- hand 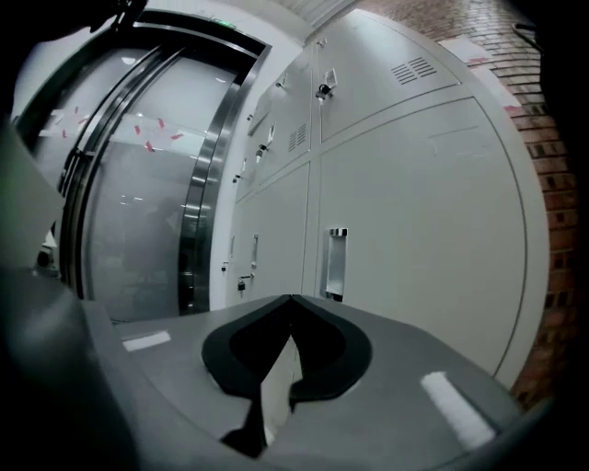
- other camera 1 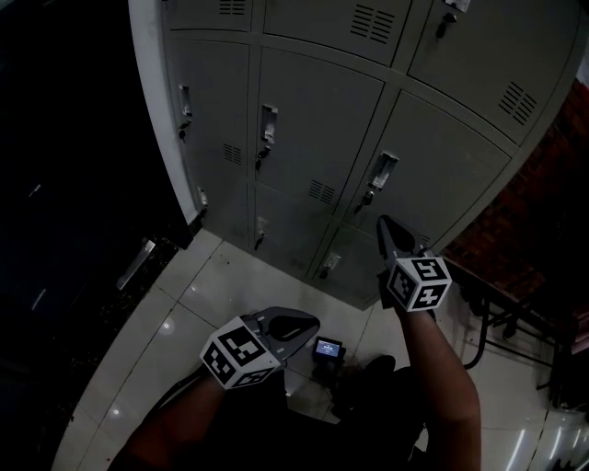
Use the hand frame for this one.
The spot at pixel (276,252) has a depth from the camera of 32.7 cm.
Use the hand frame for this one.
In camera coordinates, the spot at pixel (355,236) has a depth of 17.9 cm.
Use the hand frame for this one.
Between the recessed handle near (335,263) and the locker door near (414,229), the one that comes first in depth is the locker door.
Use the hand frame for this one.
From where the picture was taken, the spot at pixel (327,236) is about 21.7 cm away.
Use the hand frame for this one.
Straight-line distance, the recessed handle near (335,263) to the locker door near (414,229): 11.4 cm.
